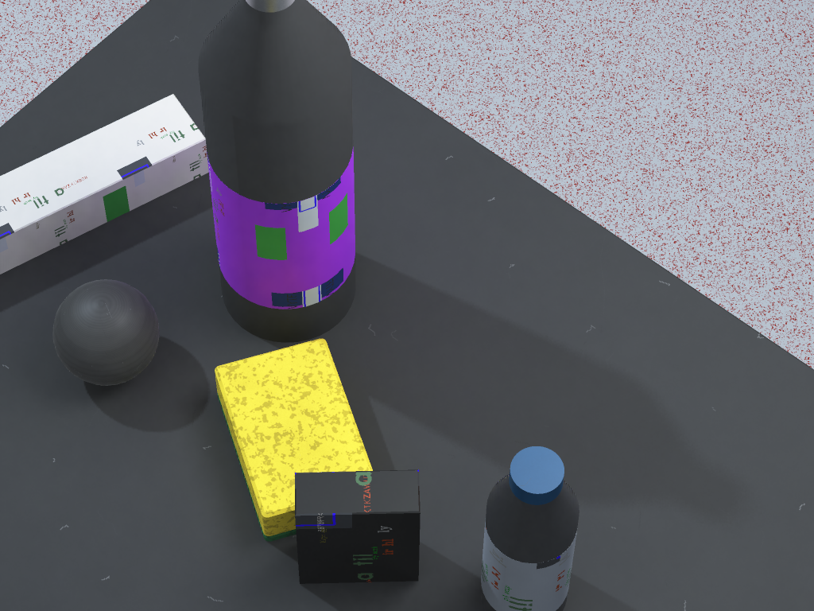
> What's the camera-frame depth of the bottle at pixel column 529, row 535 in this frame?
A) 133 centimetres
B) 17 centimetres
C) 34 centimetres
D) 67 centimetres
A
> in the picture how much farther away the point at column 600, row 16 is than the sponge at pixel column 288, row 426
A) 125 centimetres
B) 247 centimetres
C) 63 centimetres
A
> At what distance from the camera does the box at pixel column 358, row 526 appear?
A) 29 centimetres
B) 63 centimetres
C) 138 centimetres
C
